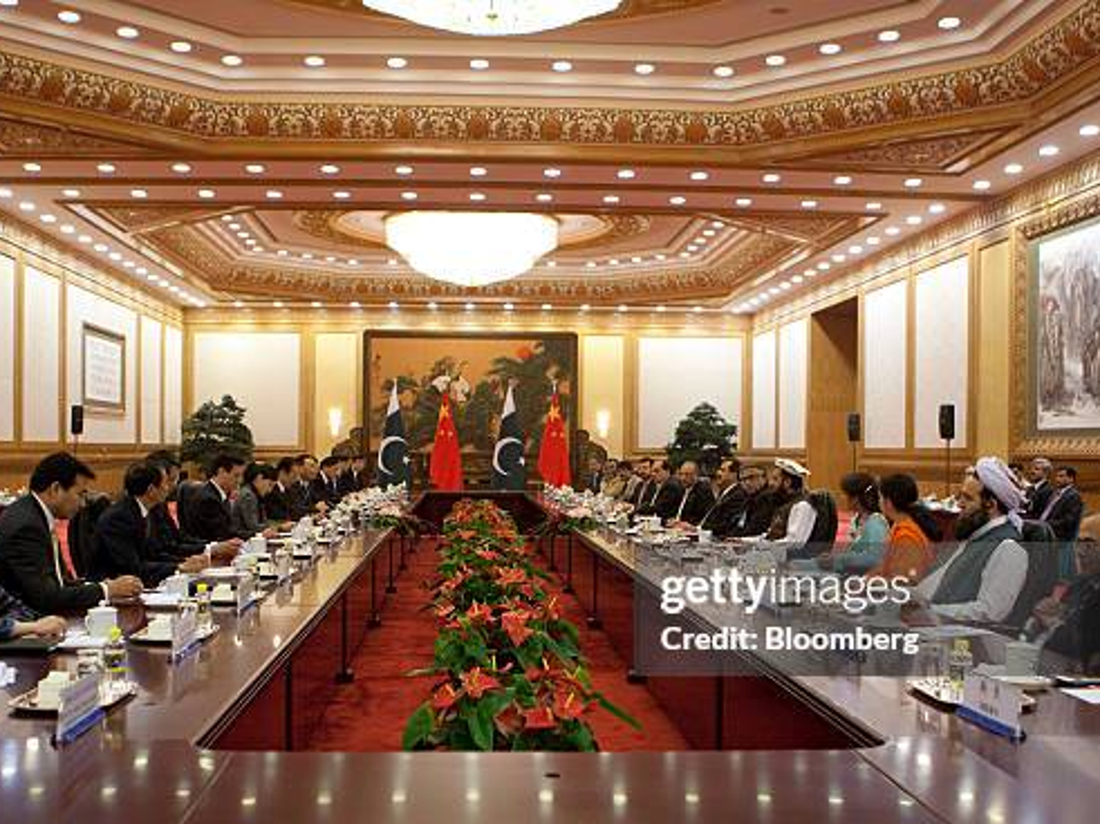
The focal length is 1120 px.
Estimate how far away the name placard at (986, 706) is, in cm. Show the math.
Opposite edges: (957, 708), (1024, 733)
Actual span ≈ 13.7 cm
Span in pixels = √((1024 − 957)² + (733 − 708)²) = 72 px
Depth = focal length × actual span / span in pixels = 1120 × 13.7 / 72 = 213.1 cm
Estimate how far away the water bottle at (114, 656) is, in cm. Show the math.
Opposite edges: (113, 627), (116, 682)
Actual span ≈ 12.0 cm
Span in pixels = √((116 − 113)² + (682 − 627)²) = 55 px
Depth = focal length × actual span / span in pixels = 1120 × 12.0 / 55 = 244.4 cm
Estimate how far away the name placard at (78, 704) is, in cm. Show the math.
Opposite edges: (84, 673), (73, 741)
Actual span ≈ 12.5 cm
Span in pixels = √((84 − 73)² + (741 − 673)²) = 69 px
Depth = focal length × actual span / span in pixels = 1120 × 12.5 / 69 = 202.9 cm
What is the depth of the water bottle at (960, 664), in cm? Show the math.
Opposite edges: (960, 637), (958, 691)
Actual span ≈ 11.6 cm
Span in pixels = √((960 − 958)² + (691 − 637)²) = 54 px
Depth = focal length × actual span / span in pixels = 1120 × 11.6 / 54 = 240.6 cm
